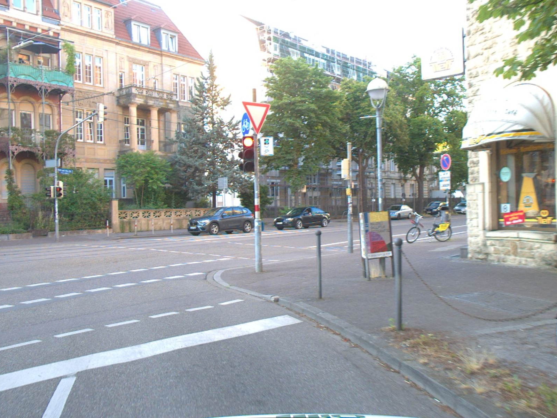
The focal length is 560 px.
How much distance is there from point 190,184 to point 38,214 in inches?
446

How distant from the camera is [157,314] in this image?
8328 millimetres

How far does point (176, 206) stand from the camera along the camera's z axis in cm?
4309

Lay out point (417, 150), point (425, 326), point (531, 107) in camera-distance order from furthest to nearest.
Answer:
1. point (417, 150)
2. point (531, 107)
3. point (425, 326)

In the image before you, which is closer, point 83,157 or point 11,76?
point 11,76

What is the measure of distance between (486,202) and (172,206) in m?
31.4

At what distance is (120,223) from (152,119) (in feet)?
35.2

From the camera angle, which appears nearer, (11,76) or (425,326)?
(425,326)

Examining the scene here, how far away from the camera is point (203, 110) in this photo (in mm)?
42794

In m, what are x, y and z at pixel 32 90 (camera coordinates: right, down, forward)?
(-16.27, -7.47, 37.52)

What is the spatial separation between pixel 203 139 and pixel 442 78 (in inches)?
1214

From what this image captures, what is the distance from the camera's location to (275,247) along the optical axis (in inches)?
866

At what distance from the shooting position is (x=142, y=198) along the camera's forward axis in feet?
130

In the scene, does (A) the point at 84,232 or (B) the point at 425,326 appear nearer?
(B) the point at 425,326

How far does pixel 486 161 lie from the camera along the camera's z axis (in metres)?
12.2

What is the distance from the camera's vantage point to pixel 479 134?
10.8 m

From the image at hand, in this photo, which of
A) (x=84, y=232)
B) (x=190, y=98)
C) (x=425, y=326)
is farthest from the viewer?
(x=190, y=98)

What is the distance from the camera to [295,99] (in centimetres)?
4161

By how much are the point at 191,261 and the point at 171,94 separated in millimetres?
33300

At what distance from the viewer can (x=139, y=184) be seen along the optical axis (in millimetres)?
38536

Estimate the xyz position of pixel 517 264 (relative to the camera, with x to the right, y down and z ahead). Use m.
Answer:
(4.89, 1.08, 11.38)

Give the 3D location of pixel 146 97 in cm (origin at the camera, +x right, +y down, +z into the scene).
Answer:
(-1008, -809, 4303)

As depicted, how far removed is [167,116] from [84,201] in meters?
14.5
